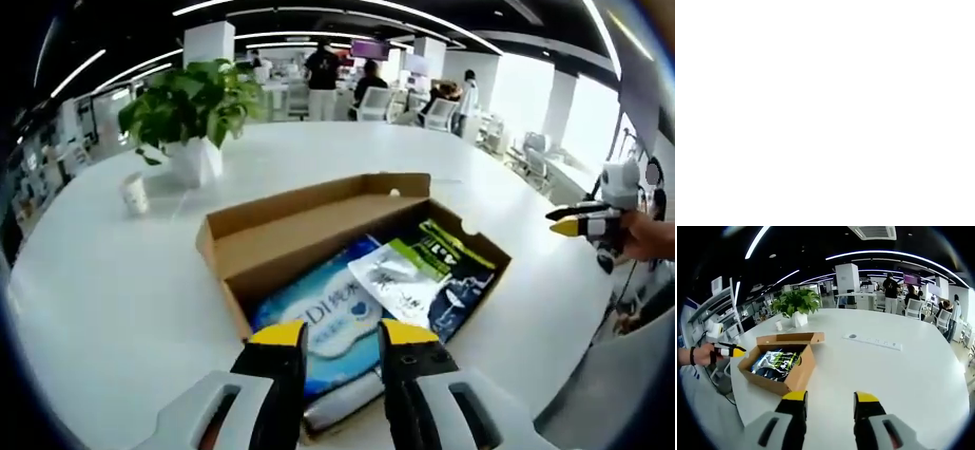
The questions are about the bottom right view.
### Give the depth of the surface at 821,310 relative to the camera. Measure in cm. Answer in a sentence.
Seen from the camera, the surface at 821,310 lies at a depth of 110.3 cm.

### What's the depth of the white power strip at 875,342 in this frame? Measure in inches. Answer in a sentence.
The distance between the lens and the white power strip at 875,342 is 16.4 in.

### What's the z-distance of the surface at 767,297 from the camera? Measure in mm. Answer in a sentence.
The range from the camera to the surface at 767,297 is 4536 mm.

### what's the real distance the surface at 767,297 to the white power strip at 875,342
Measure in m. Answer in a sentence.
The Euclidean distance from the surface at 767,297 to the white power strip at 875,342 measures 6.422 m.

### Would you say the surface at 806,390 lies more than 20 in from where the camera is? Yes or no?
no

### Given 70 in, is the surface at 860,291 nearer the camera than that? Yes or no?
no

